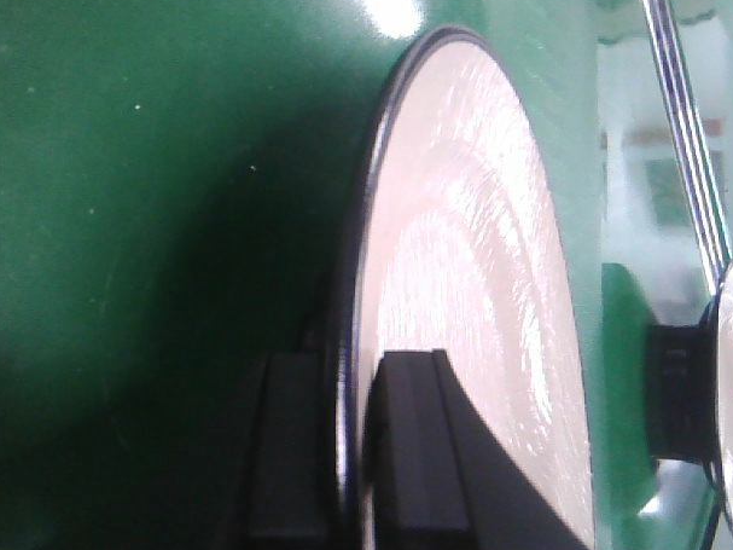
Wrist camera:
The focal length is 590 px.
(1) The belt at (122,225) is how far from the camera, in inches? No need to be exact.
Solution: 6
(2) How far from the camera would you say the disk at (470,283) is, in inches? No need to be exact.
Solution: 8
(3) Say whether the surface at (280,24) sits closer to the lens than the surface at (40,492) does. (yes/no)
Solution: No.
(4) Is the surface at (198,45) farther from the camera than the surface at (682,343), or is it the other way around?
Solution: surface at (682,343)
(5) Can you tell how far the surface at (715,410) is from the camera, in inches? No need to be exact.
Solution: 17
(6) Guess how far the surface at (344,115) is from the lens. Give it in inches. No need to be exact.
Solution: 8
